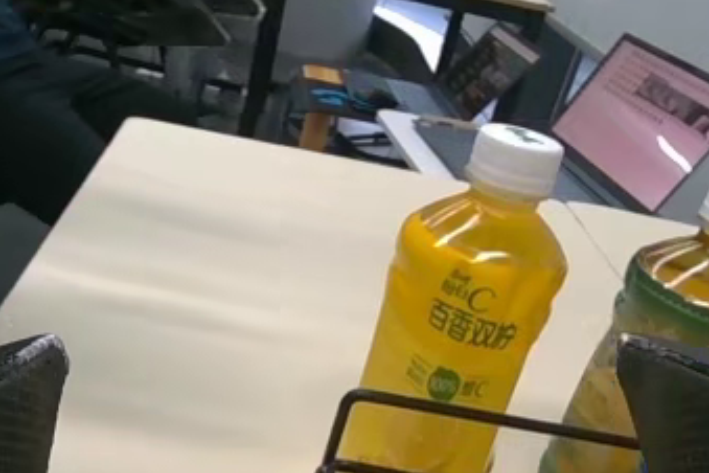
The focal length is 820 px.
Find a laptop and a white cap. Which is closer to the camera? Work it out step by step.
Laptop: at (649, 114), depth ≈ 125.7 cm
White cap: at (515, 160), depth ≈ 28.3 cm
Compare the depths: 28.3 < 125.7
Closer to the camera: white cap
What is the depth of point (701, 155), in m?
1.143
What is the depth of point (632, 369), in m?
0.104
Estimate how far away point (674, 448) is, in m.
0.093
